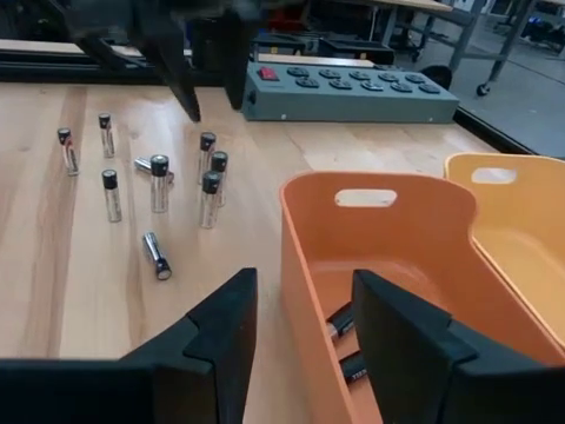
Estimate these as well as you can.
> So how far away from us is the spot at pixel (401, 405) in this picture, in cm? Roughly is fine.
8 centimetres.
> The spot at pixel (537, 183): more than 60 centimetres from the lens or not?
No.
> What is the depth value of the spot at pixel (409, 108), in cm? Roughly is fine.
55 centimetres.
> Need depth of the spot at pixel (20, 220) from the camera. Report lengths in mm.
285 millimetres.
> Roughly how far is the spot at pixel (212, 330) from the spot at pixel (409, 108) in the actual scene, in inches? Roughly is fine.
22 inches.
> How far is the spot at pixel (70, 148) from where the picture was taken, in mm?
320 millimetres.
